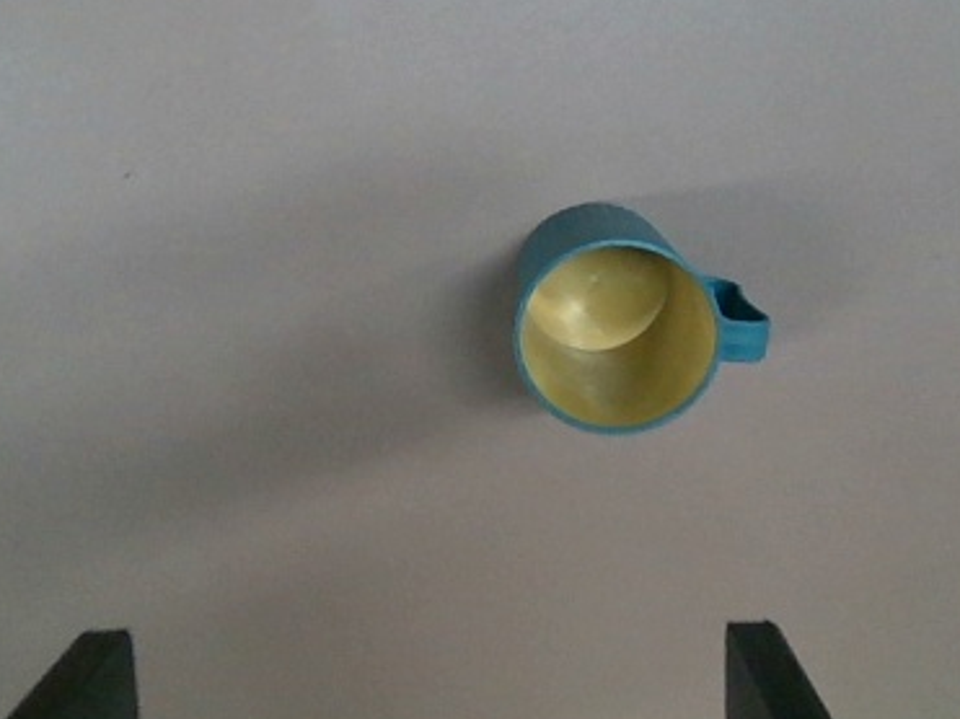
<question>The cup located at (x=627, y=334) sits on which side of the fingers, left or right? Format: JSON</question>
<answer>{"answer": "right"}</answer>
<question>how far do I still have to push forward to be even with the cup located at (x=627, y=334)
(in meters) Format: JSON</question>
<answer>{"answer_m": 0.329}</answer>
